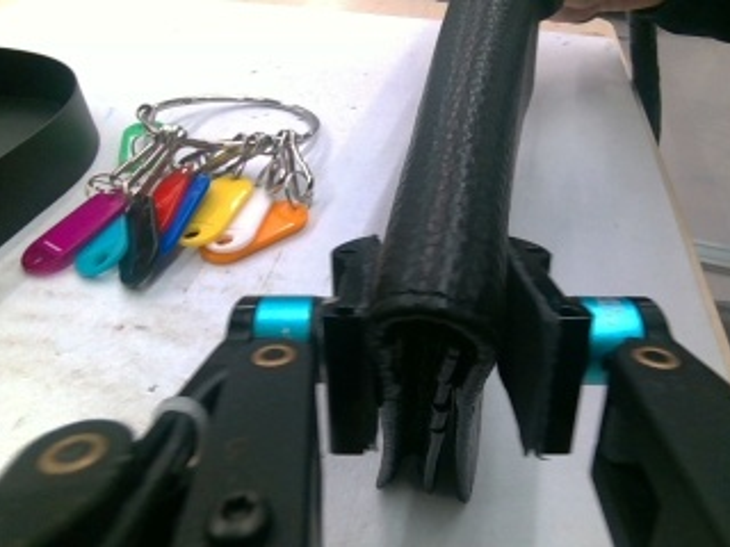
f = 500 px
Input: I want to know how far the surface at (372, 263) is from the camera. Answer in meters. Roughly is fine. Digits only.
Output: 0.10
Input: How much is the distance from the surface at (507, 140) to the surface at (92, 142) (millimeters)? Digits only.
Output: 224
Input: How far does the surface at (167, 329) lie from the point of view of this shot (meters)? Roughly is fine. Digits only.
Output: 0.18
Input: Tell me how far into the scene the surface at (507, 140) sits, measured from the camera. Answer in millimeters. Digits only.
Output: 111
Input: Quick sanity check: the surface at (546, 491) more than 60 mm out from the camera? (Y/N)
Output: Y
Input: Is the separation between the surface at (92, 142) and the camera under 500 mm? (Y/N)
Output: Y
